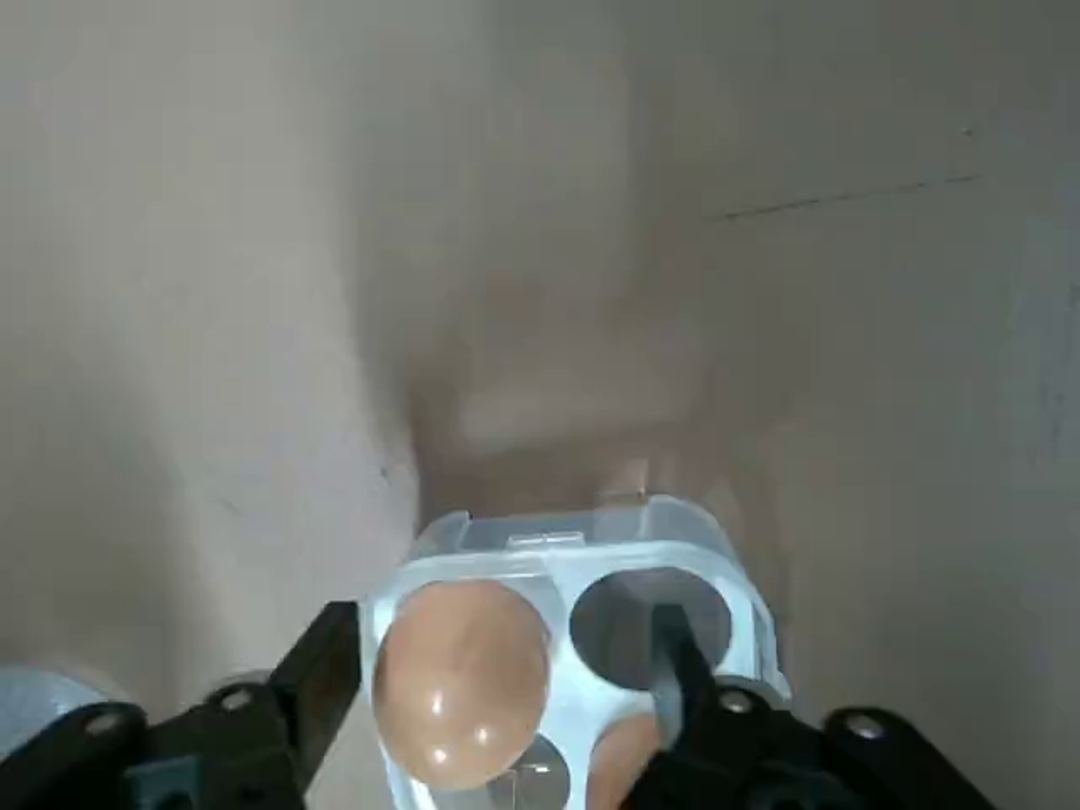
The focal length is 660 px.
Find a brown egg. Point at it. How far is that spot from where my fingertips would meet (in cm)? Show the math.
Where the fingertips would meet: at (508, 626), depth ~ 15.6 cm
Brown egg: at (463, 653), depth ~ 13.1 cm
Forward = object depth - fingertip depth = 13.1 - 15.6 = -2.5 cm
Right of the fingertips ~ -0.8 cm
Down from the fingertips ~ -0.3 cm
Distance = sqrt(forward**2 + right**2 + down**2) = sqrt((-2.5)**2 + (-0.8)**2 + (-0.3)**2) = 2.6 cm
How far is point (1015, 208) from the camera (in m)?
0.16
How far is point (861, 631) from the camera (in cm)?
19.2
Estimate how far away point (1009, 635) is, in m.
0.19
